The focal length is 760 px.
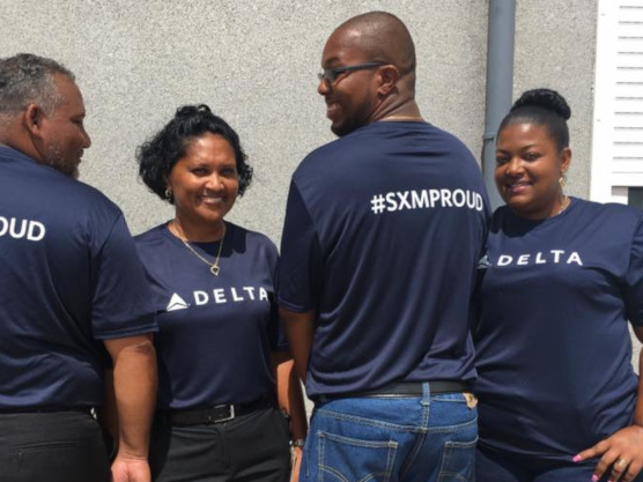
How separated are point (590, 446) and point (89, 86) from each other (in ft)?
8.47

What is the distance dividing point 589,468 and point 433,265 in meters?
0.80

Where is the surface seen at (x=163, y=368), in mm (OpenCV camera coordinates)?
(-462, 373, 2203)

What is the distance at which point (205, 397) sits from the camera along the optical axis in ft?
7.23

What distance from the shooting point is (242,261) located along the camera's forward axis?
7.81 feet

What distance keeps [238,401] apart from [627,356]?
1.16m

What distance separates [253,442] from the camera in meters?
2.25

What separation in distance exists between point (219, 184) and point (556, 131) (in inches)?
41.4

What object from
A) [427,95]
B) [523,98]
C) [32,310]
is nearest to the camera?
[32,310]

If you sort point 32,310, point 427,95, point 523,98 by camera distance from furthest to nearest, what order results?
point 427,95 > point 523,98 > point 32,310

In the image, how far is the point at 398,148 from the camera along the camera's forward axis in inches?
77.1

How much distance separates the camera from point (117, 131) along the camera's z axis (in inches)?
137

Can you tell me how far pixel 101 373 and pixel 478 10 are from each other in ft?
8.44

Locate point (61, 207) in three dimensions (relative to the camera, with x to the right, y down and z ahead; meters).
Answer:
(-0.65, -0.08, 1.89)

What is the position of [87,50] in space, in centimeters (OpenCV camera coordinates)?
(-108, -88, 345)

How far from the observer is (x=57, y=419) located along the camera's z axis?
1.94 meters

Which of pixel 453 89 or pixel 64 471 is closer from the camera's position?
pixel 64 471

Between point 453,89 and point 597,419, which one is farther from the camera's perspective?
point 453,89

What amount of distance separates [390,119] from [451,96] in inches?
68.4

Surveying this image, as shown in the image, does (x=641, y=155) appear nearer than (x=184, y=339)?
No

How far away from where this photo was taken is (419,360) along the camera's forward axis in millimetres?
1958

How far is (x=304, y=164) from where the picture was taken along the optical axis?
2010mm

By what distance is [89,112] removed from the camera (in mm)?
3457
